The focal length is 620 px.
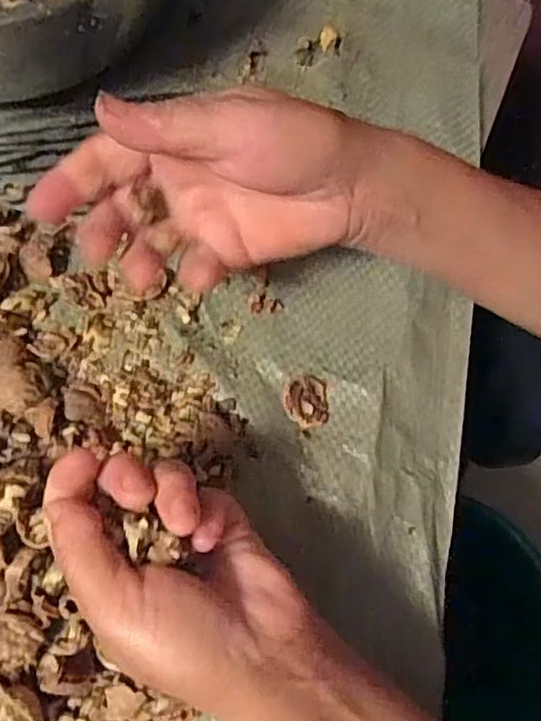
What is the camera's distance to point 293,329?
0.363 metres

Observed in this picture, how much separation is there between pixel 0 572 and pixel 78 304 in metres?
0.153

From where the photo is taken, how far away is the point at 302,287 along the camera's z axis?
37.4cm

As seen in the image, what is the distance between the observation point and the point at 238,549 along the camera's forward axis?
24.6 cm

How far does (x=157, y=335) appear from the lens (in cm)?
35.7

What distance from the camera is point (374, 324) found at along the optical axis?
0.361 meters

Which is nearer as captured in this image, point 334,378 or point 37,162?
point 334,378

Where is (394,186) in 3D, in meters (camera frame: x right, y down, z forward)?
(0.056, -0.078, 0.280)

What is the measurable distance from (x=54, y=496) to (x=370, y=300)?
0.694 feet

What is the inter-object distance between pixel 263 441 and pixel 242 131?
15.6 centimetres

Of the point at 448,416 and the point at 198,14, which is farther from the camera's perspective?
the point at 198,14

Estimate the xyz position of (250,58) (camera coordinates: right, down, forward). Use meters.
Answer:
(-0.014, -0.211, 0.450)

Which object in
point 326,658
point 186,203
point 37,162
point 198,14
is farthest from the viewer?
point 198,14

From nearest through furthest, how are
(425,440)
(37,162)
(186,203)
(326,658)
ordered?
(326,658) → (186,203) → (425,440) → (37,162)

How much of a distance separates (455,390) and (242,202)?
16.6cm

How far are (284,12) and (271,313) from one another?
251 millimetres

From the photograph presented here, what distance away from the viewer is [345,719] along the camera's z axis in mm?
224

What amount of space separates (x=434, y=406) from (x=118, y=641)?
21.6cm

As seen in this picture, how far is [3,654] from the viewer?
274 millimetres

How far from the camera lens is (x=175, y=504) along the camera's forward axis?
23.4 cm

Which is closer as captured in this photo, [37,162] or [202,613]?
[202,613]

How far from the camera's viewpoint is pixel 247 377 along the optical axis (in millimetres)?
345

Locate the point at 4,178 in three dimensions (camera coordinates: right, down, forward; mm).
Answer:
(-163, -111, 399)
